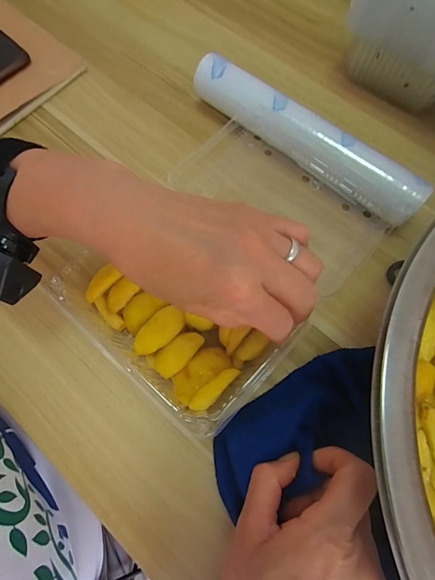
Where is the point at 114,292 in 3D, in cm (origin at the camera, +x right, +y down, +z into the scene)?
(-8.9, 0.4, 26.8)

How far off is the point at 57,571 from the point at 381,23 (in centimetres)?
51.6

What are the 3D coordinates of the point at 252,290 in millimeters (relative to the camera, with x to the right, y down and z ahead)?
(17, 1, 165)

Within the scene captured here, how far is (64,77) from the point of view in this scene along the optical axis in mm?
376

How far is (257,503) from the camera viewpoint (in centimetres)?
19.2

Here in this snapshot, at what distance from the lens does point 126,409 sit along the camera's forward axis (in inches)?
10.10

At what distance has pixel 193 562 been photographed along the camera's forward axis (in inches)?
8.42

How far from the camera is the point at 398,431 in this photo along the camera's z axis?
0.153 m

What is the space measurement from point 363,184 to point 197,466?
28.2 centimetres

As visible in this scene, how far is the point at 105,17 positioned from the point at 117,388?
0.457m

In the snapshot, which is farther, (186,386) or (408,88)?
(408,88)

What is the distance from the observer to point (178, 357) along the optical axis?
25.0 centimetres

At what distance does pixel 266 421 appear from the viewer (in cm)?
23.3

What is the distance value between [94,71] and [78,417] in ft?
1.276

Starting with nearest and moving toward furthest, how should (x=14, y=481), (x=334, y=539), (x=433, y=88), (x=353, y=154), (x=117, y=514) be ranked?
(x=334, y=539) → (x=14, y=481) → (x=117, y=514) → (x=353, y=154) → (x=433, y=88)

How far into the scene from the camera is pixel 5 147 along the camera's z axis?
19.5 cm

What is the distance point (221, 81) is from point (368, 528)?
384mm

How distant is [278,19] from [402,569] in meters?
0.533

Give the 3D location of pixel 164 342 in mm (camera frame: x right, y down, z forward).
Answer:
(-44, 44, 256)

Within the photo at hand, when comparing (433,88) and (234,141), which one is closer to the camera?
(234,141)

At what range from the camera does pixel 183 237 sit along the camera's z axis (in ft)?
0.560

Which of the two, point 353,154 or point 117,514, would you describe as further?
point 353,154

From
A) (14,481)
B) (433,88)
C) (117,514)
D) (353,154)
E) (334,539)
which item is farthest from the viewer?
(433,88)
